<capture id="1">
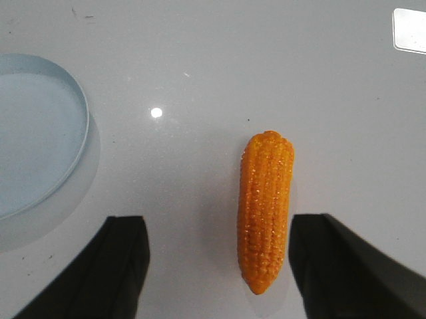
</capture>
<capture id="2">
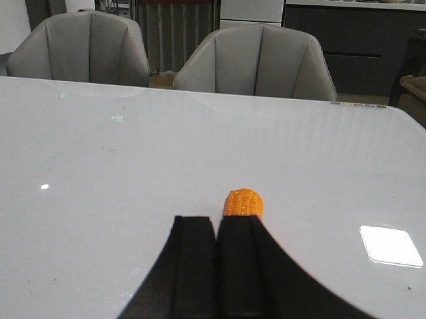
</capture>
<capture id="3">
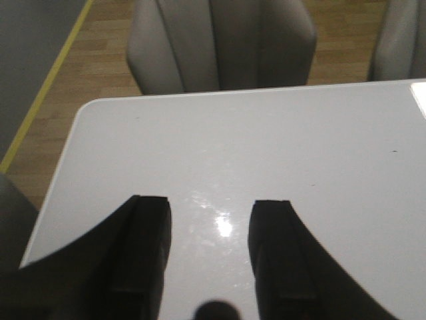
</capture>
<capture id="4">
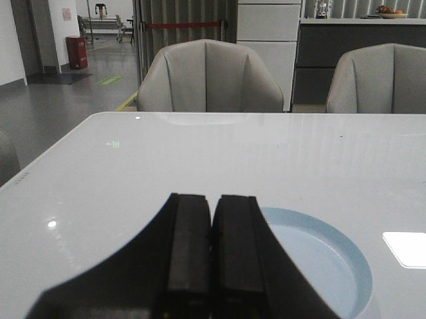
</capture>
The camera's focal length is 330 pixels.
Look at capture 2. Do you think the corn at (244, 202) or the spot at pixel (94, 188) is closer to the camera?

the corn at (244, 202)

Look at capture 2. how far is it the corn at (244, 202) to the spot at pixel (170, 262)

28.8 cm

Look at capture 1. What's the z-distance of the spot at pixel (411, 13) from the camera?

41.4 cm

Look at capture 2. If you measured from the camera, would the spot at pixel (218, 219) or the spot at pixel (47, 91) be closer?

the spot at pixel (218, 219)

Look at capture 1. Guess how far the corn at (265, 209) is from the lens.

26.6 cm

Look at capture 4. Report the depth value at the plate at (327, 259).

37.1 cm

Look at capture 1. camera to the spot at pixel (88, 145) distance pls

33.4 cm

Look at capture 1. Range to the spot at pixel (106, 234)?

10.0 cm

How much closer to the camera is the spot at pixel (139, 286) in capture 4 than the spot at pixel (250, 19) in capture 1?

34.0 cm

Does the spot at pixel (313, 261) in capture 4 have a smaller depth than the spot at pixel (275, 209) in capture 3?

no

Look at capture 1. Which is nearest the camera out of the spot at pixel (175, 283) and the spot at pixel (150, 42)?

the spot at pixel (175, 283)

